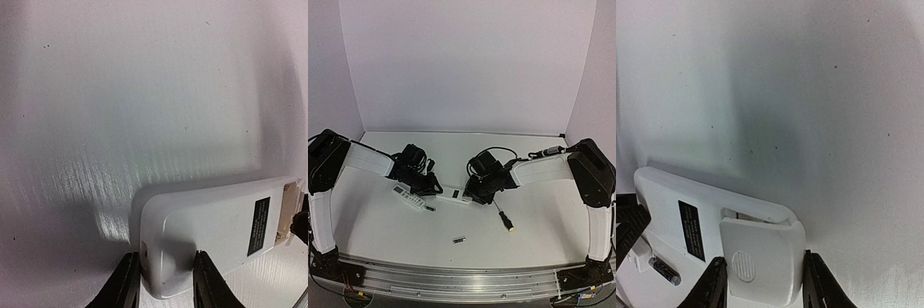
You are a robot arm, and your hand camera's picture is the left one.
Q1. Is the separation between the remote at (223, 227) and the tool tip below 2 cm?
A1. no

